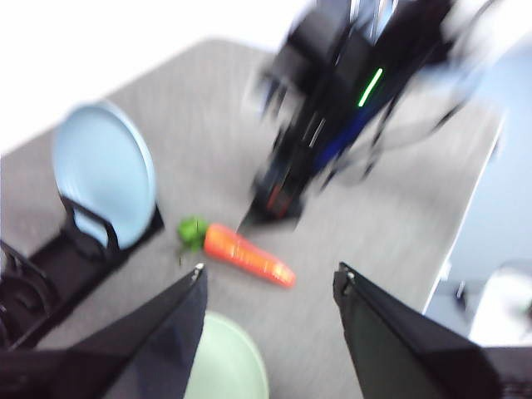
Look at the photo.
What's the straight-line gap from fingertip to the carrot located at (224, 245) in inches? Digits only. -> 15.6
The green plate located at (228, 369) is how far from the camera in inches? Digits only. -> 17.2
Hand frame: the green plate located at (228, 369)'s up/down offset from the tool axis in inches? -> down: 10.4
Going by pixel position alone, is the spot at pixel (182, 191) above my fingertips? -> yes
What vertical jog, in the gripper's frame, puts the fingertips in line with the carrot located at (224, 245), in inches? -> down: 6.7
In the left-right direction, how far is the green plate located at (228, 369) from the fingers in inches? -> left: 2.0
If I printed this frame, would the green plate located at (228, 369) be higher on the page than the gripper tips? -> no
